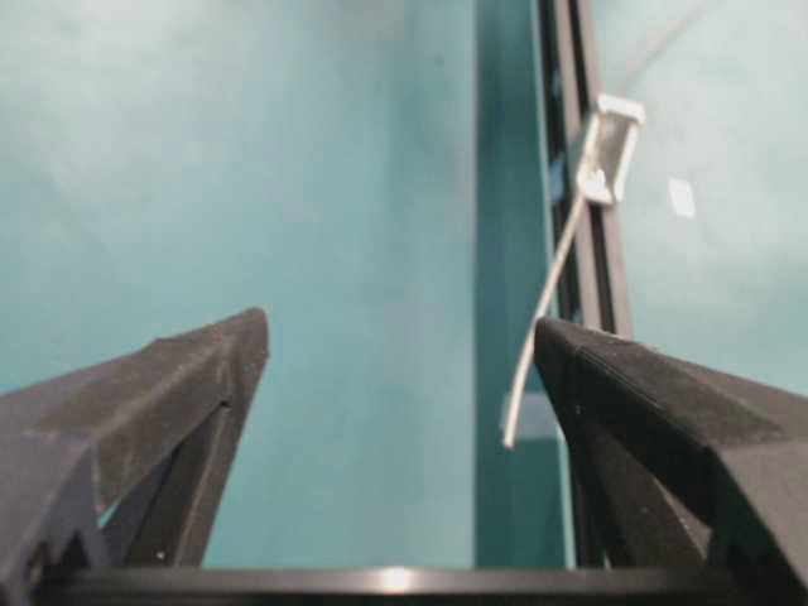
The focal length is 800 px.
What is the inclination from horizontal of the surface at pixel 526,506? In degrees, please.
~0 degrees
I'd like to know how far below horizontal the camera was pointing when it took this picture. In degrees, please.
~54 degrees
